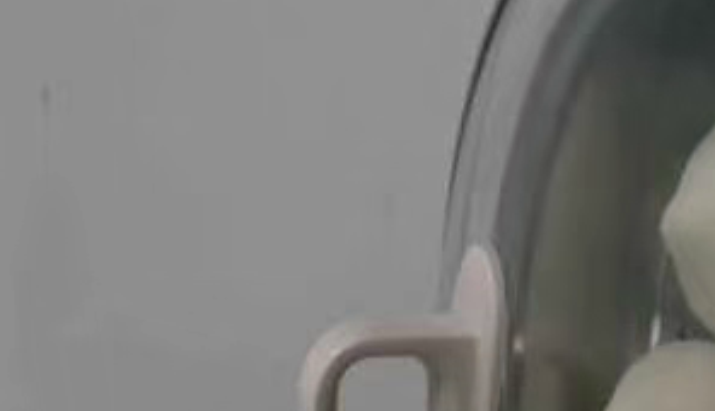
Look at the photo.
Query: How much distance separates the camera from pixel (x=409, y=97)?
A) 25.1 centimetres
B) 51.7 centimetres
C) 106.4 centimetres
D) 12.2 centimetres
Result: B
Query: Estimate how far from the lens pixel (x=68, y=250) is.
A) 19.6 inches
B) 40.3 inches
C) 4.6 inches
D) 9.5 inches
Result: A
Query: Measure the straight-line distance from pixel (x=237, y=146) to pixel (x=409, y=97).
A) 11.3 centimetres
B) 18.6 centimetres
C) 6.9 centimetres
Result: A
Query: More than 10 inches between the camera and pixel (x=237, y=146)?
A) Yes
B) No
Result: A
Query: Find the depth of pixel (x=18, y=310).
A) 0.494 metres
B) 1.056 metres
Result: A
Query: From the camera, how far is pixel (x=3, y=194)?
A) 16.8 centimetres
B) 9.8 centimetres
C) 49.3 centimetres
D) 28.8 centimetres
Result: C
